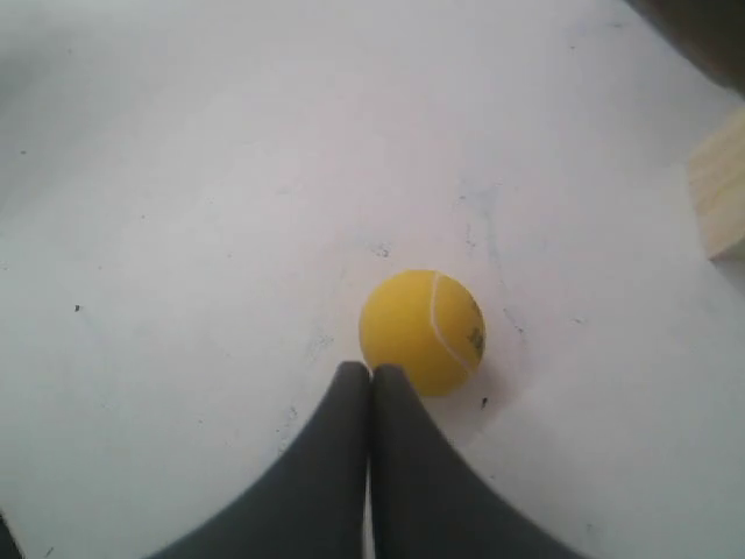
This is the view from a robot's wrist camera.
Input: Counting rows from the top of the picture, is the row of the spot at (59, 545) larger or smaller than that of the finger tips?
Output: larger
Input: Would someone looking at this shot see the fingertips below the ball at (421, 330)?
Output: yes
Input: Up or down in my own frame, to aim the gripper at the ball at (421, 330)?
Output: down
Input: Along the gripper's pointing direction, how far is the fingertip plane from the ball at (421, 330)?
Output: about 12.2 centimetres
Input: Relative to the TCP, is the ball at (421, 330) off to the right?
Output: yes
